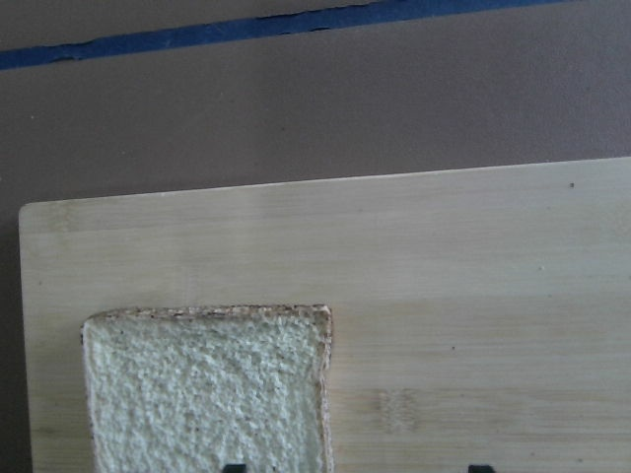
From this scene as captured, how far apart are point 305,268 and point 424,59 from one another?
11.2cm

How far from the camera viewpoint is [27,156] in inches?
9.44

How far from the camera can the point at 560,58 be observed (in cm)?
20.3

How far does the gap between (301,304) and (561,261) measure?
0.112m

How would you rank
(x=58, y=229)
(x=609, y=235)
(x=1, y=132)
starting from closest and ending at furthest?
(x=609, y=235) → (x=58, y=229) → (x=1, y=132)

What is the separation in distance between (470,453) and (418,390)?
0.111ft

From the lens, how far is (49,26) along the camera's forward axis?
0.240m

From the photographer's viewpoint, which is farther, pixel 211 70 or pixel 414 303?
pixel 211 70

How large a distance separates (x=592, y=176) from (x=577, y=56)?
56 mm

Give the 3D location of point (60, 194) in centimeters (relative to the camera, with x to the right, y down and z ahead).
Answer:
(-13.3, -2.1, 23.6)

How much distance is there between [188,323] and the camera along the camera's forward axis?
0.199 meters

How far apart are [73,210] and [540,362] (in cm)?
22.3

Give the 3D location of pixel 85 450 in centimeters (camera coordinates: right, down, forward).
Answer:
(-11.1, 10.3, 21.7)

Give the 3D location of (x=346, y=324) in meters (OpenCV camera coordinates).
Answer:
(0.013, 0.040, 0.203)

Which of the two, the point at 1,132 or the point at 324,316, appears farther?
the point at 1,132

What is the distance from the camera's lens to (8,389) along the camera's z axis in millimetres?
236

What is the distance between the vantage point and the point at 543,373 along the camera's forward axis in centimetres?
19.0

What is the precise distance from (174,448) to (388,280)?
0.119m

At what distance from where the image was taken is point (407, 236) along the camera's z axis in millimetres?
200

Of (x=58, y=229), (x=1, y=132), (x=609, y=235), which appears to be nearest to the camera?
(x=609, y=235)

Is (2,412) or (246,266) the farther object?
(2,412)

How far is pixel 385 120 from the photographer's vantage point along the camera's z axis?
0.700 feet

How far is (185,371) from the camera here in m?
0.199
